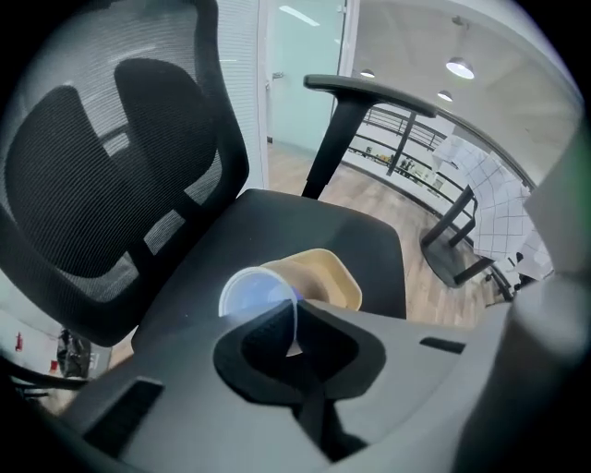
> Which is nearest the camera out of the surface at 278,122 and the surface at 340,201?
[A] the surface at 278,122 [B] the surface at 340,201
B
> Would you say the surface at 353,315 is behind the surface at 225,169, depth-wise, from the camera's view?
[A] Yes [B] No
B
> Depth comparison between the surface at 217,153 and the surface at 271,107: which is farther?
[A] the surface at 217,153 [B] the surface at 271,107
B
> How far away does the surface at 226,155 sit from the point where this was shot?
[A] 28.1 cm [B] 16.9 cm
A
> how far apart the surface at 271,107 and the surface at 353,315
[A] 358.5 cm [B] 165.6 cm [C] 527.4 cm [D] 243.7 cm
D
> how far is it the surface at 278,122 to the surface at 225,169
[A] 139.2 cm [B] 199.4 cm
B
